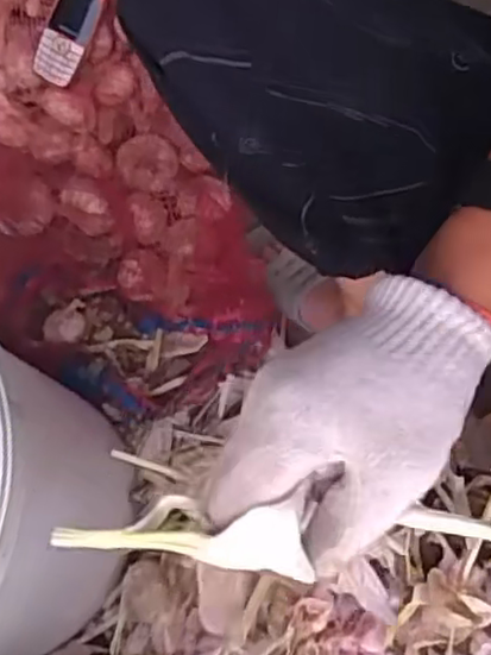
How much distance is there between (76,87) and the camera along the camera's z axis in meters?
0.84

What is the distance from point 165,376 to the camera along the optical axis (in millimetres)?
814

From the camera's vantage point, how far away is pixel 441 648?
2.325 ft

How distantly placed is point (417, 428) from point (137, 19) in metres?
0.32

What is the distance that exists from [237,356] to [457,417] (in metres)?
0.51

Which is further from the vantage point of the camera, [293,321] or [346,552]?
[293,321]

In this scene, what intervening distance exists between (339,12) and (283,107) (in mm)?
63

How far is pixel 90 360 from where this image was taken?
814 mm

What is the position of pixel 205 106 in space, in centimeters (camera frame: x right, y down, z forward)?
(-2.5, -14.2, 49.2)

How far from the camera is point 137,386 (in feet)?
2.65

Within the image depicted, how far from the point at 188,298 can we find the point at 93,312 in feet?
0.44

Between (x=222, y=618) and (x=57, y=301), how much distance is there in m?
0.57

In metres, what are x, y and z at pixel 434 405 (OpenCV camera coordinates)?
(0.076, 0.031, 0.303)

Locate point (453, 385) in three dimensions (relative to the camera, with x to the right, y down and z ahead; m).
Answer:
(0.084, 0.023, 0.306)

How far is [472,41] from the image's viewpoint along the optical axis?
412 mm

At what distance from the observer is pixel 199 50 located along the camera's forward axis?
45.2 cm

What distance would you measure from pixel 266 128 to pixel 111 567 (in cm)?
45.9

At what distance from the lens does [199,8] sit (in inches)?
17.28

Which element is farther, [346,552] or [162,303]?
[162,303]

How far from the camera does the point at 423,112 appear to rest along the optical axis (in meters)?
0.42
